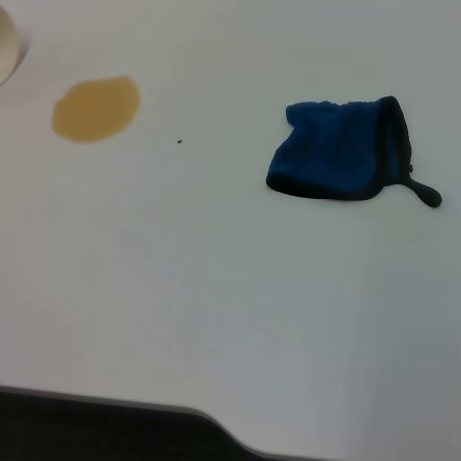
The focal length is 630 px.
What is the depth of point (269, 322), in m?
0.495
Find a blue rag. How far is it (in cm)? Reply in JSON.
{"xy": [345, 150], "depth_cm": 58.0}
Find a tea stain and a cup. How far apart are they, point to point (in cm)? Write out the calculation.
Tea stain: pixel (94, 111), depth ≈ 61.3 cm
Cup: pixel (2, 46), depth ≈ 64.4 cm
Offset across the image ≈ 12.6 cm
Depth offset = 64.4 - 61.3 = 3.1 cm
Distance = √(offset across the image² + depth offset²) = √(12.6² + 3.1²) = 13.0 cm
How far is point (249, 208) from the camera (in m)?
0.552
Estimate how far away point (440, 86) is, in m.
0.629
